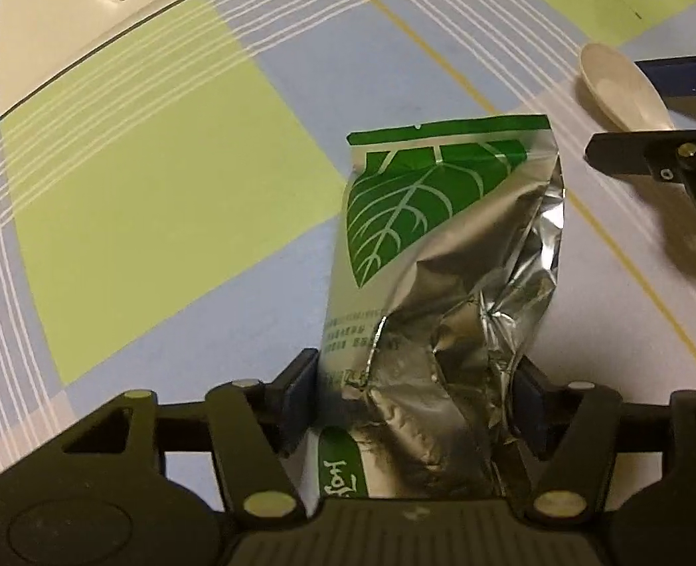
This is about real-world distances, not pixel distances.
- pixel <553, 115> ↔ pixel <469, 50> distance: 0.05 metres
- pixel <413, 149> camera distance: 0.15 metres
- measured distance pixel <398, 53> to pixel <609, 450>: 0.20 metres
- pixel <398, 53> depth from viewpoint: 0.21 metres
- range pixel <396, 397> to pixel <491, 123>: 0.09 metres
- depth of pixel <553, 115>: 0.20 metres
- pixel <609, 450> camera range: 0.07 metres
- camera depth of pixel <469, 50>: 0.21 metres
